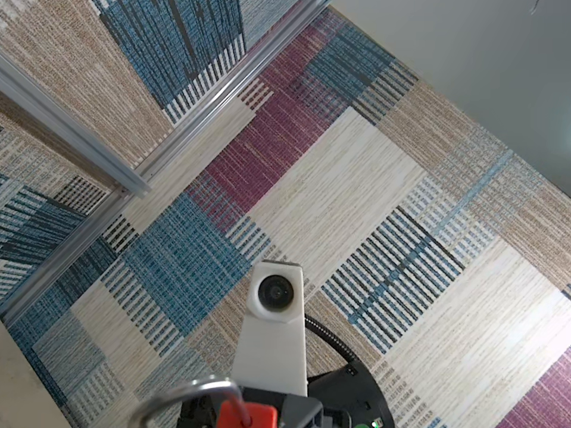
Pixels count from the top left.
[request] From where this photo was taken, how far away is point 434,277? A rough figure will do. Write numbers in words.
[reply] seventy-eight centimetres
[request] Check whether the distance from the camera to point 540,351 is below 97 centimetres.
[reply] yep
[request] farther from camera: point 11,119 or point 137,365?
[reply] point 137,365
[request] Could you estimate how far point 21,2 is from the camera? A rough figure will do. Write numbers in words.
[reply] forty-three centimetres
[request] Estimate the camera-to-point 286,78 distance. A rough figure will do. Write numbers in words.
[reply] eighty-eight centimetres
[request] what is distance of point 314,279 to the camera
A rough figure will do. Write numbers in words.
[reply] seventy-eight centimetres
